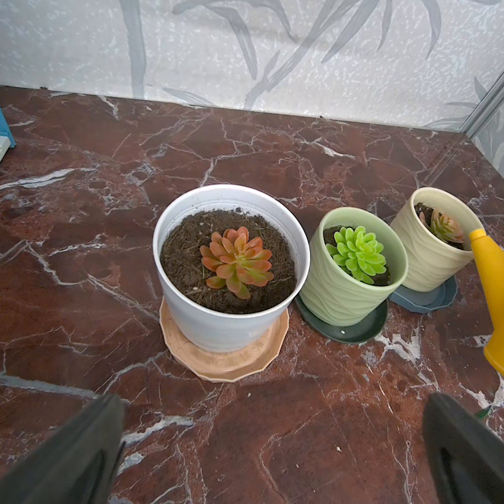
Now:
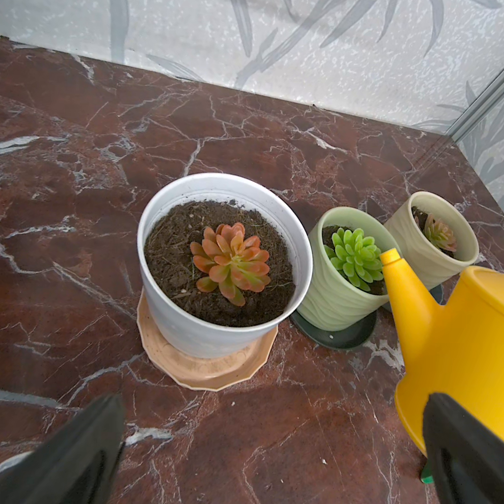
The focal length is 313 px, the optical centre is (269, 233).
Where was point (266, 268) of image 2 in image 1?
[268, 265]
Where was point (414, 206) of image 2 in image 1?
[419, 202]
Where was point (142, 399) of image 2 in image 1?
[166, 391]
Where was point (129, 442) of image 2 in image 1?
[155, 428]
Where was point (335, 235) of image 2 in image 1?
[337, 234]
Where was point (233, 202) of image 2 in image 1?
[239, 210]
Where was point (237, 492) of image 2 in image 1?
[255, 475]
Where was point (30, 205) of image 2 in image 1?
[68, 227]
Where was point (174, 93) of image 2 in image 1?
[188, 120]
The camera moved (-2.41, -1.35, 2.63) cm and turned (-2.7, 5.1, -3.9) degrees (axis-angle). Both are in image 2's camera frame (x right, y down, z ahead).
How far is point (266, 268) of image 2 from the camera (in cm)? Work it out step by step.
In image 1: (268, 265)
Lens distortion: small
With the camera's turn undone = (268, 265) rotated by (2.7, -5.1, 3.9) degrees = (238, 249)
Parallax in x = 238 - 266 = -28 px
Pixels from centre = 238 - 269 = -31 px
Depth = (focal length * move right - pixels from centre * move ahead) / parallax = (313 * (-2.41) - (-31) * 2.63) / (-28) = (-754.33 - (-81.53)) / (-28) = -672.8 / (-28) = 24.0 cm
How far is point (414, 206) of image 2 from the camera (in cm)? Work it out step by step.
In image 1: (419, 202)
Lens distortion: small
With the camera's turn undone = (419, 202) rotated by (2.7, -5.1, 3.9) degrees = (389, 198)
Parallax in x = 389 - 414 = -25 px
Pixels from centre = 389 - 269 = 120 px
Depth = (focal length * move right - pixels from centre * move ahead) / parallax = (313 * (-2.41) - 120 * 2.63) / (-25) = (-754.33 - 315.6) / (-25) = -1069.93 / (-25) = 42.8 cm
